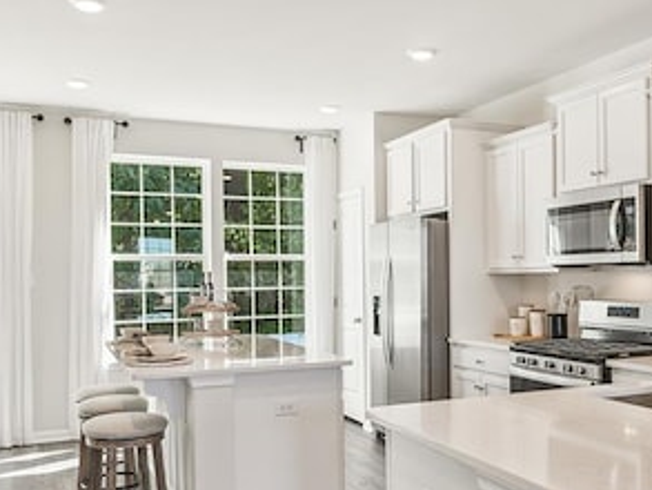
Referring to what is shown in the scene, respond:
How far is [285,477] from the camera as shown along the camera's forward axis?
3.65m

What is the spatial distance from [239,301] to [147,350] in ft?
8.81

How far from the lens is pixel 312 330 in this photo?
6740 millimetres

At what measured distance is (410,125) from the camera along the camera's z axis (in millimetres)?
6058

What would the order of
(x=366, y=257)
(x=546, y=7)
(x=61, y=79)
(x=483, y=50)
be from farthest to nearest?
(x=366, y=257) > (x=61, y=79) > (x=483, y=50) > (x=546, y=7)

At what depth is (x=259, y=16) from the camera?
3.78 m

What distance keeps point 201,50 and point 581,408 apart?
10.6 ft

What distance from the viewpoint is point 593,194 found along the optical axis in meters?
3.95

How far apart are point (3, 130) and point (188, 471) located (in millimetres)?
3515

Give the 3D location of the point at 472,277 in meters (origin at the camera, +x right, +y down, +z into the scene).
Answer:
(1.08, 0.24, 4.96)

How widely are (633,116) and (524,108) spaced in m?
1.53

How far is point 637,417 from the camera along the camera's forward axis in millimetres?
1899

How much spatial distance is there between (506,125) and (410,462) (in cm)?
359

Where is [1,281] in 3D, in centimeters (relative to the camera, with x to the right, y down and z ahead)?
(-254, 30, 568)

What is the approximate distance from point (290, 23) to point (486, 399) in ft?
8.16

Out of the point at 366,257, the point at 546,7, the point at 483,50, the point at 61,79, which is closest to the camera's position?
the point at 546,7

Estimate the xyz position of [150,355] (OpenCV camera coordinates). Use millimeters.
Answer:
(-933, 597, 3794)

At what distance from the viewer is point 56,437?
5.84 meters

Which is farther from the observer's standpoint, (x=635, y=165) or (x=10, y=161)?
(x=10, y=161)

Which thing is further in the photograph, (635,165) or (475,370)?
(475,370)

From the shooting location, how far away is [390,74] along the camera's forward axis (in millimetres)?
4813

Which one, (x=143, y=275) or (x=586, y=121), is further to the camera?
(x=143, y=275)

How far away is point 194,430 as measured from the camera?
3472mm
